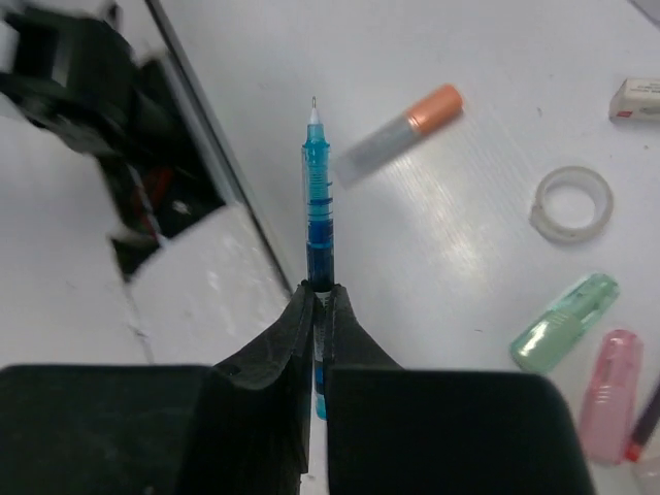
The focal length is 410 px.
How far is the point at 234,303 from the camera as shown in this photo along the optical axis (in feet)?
1.146

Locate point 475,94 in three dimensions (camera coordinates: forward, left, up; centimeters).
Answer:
(33.1, -11.2, 12.3)

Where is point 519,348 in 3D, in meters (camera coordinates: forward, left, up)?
(0.278, -0.124, -0.071)

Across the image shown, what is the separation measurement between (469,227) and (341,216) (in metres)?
0.104

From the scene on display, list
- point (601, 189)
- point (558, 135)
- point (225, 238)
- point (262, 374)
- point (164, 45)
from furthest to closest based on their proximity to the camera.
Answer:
1. point (164, 45)
2. point (225, 238)
3. point (558, 135)
4. point (601, 189)
5. point (262, 374)

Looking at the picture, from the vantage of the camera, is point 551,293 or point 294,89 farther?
point 294,89

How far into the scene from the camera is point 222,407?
0.136 ft

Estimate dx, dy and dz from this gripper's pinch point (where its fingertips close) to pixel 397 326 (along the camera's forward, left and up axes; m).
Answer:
(0.165, -0.051, -0.044)

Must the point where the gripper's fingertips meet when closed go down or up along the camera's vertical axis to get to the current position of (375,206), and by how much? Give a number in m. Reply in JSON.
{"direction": "up", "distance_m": 0.050}

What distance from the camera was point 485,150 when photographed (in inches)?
12.60

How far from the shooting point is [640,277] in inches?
10.79

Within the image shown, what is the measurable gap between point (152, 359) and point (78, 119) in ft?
0.699

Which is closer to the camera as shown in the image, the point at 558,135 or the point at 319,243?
the point at 319,243

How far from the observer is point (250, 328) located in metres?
0.341

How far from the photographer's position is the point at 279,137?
14.78 inches

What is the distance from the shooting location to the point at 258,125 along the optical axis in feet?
1.262

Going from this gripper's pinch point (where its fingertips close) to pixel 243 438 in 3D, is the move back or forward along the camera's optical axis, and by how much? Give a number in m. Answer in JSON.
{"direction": "back", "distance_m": 0.099}

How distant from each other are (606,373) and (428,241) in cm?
14.8

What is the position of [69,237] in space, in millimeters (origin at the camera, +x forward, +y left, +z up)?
(424, 285, 7)

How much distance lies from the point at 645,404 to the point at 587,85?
0.232 metres

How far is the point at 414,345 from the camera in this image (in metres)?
0.308

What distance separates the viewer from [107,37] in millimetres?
289

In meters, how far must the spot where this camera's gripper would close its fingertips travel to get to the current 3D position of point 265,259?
0.208

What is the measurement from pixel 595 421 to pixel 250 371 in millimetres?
274

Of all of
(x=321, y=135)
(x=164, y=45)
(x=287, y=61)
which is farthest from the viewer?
(x=164, y=45)

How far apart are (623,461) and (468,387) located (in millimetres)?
310

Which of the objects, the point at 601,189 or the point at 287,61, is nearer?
the point at 601,189
